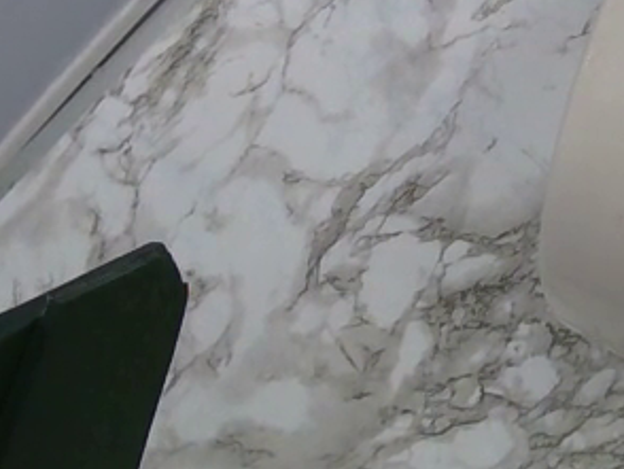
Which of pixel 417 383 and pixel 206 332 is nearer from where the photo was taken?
pixel 417 383

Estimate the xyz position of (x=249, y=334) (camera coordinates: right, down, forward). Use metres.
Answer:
(-0.035, 0.059, 0.519)

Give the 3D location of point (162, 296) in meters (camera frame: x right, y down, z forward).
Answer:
(-0.025, 0.010, 0.150)

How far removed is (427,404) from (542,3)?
0.233 m

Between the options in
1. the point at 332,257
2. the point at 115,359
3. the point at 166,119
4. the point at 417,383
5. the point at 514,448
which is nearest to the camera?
the point at 115,359

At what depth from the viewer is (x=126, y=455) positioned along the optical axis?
13.7 cm

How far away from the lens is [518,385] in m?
0.431

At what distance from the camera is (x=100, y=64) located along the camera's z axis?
2.056 ft

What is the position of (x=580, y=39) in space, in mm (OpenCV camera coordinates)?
(148, -108, 438)

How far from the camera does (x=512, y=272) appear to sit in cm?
44.0

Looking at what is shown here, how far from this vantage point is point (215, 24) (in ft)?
1.870

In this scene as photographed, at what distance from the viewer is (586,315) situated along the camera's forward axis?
0.715ft

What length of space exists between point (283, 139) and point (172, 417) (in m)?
0.182

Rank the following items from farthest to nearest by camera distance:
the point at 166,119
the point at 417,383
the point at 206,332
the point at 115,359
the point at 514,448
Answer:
1. the point at 166,119
2. the point at 206,332
3. the point at 417,383
4. the point at 514,448
5. the point at 115,359

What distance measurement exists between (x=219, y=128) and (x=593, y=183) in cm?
38.3

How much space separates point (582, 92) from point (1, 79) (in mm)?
513

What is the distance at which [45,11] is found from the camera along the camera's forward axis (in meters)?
0.590

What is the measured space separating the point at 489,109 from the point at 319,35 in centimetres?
12.8

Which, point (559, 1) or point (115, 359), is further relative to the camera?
point (559, 1)

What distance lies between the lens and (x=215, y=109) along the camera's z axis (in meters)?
0.558

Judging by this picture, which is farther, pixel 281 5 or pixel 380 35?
pixel 281 5

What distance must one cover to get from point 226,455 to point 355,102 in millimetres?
221

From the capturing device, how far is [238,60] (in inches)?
21.88
